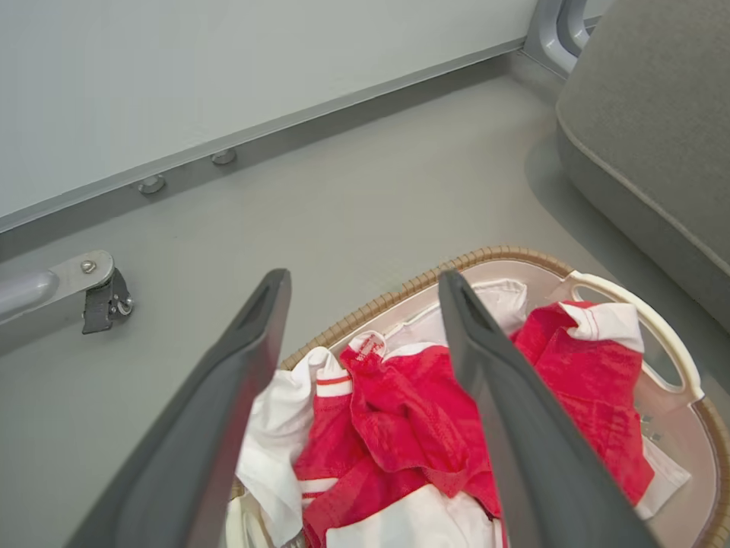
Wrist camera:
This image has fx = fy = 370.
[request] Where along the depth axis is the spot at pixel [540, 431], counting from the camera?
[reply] approximately 6.8 cm
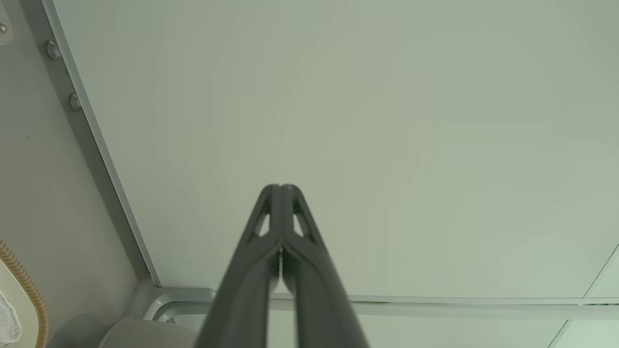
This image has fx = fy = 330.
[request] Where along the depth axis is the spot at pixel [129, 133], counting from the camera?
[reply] approximately 63.8 cm
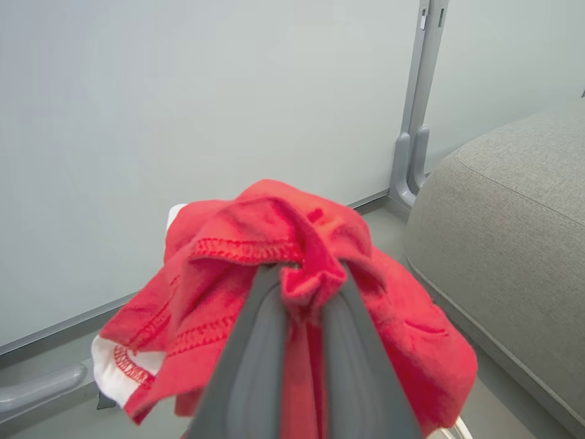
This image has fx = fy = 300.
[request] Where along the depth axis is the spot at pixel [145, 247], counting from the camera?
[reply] approximately 57.3 cm
